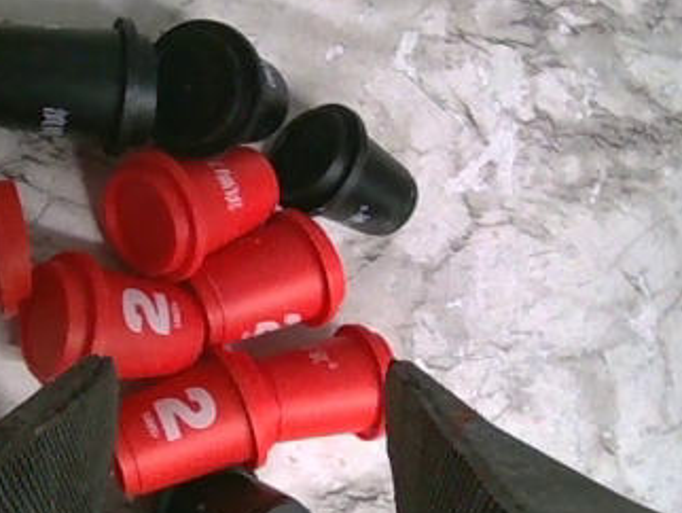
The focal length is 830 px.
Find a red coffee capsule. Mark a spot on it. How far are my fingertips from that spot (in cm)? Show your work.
Where the fingertips would meet: at (222, 374), depth ≈ 15.0 cm
Red coffee capsule: at (142, 323), depth ≈ 21.1 cm
Forward = object depth - fingertip depth = 21.1 - 15.0 = 6.1 cm
Right of the fingertips ≈ -2.3 cm
Down from the fingertips ≈ -0.6 cm
Total distance = √(forward² + right² + down²) = √(6.1² + (-2.3)² + (-0.6)²) = 6.5 cm
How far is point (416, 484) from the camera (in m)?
0.125
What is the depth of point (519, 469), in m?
0.094
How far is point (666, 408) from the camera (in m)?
0.375
